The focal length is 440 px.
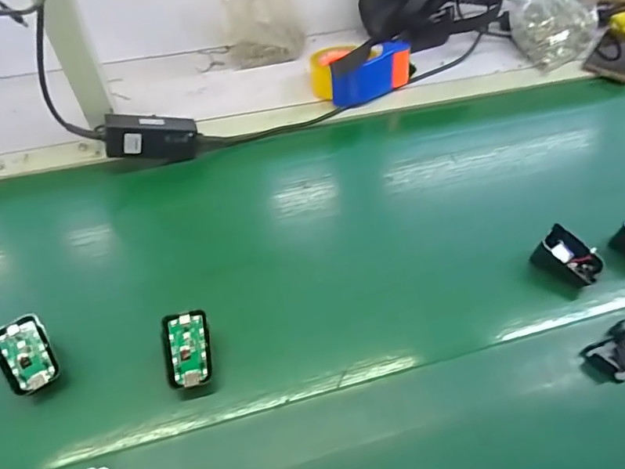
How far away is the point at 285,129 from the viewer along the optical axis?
2.243 feet

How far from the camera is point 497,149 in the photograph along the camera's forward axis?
2.125ft

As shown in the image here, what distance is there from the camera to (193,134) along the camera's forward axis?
59.9 centimetres

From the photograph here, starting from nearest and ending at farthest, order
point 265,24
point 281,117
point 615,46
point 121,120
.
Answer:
point 121,120 < point 281,117 < point 265,24 < point 615,46

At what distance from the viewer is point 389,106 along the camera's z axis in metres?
0.724

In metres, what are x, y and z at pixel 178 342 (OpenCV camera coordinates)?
(-0.126, 0.101, 0.415)

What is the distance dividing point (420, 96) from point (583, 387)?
511 mm

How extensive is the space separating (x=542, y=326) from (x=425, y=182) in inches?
9.58

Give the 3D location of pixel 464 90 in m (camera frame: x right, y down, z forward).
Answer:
(0.262, -0.248, 0.766)

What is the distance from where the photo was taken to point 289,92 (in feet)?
2.346

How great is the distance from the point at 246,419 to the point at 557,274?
14.17 inches

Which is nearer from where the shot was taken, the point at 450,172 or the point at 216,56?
the point at 450,172

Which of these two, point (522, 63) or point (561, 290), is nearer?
point (561, 290)

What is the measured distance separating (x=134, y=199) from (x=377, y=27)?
556mm

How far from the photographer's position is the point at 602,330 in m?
0.441

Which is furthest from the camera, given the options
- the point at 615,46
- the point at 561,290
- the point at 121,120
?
the point at 615,46

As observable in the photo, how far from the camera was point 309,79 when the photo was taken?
724 mm

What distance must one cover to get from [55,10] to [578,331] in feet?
2.141

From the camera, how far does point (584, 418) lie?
15.60 inches

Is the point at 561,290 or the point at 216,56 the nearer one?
the point at 561,290

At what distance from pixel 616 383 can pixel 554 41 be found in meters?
0.602

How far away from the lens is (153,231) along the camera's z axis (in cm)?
71.8

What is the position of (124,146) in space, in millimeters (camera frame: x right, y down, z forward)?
(-245, -114, 576)
